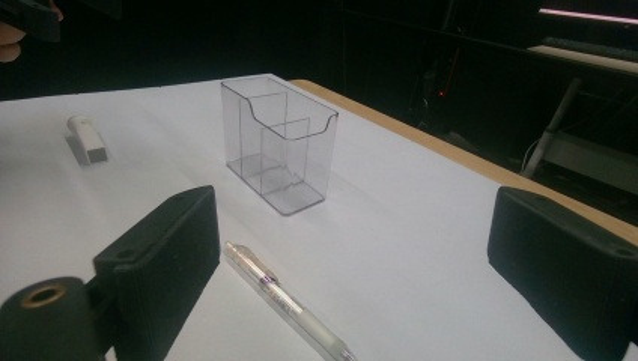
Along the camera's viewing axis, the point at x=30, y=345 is 1.7 inches out.
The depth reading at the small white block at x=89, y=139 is 14.9 inches.
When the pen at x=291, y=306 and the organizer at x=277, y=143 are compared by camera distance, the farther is the organizer.
